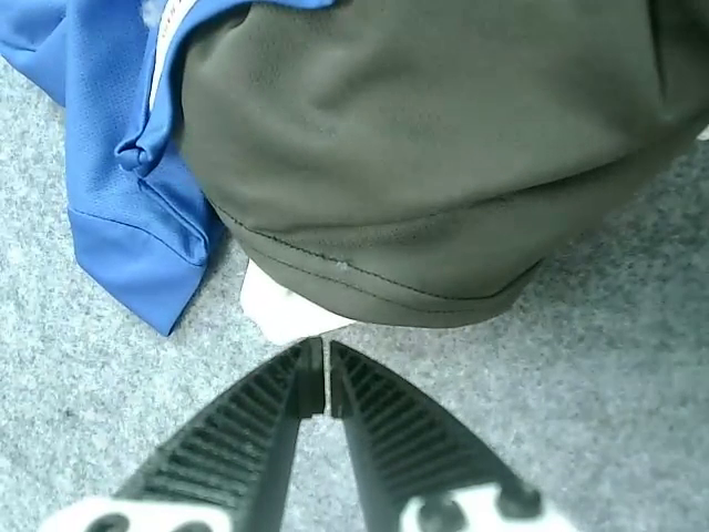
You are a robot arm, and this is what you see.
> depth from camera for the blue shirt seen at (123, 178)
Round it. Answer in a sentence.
It's roughly 19 cm from the lens.
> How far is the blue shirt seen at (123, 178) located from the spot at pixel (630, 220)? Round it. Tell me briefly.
Around 18 cm.
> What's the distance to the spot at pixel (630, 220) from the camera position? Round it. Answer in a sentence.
It's 16 cm away.
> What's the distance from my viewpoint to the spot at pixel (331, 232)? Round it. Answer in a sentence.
I'd say 16 cm.
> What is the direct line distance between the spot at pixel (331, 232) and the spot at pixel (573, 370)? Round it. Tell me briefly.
Approximately 9 cm.
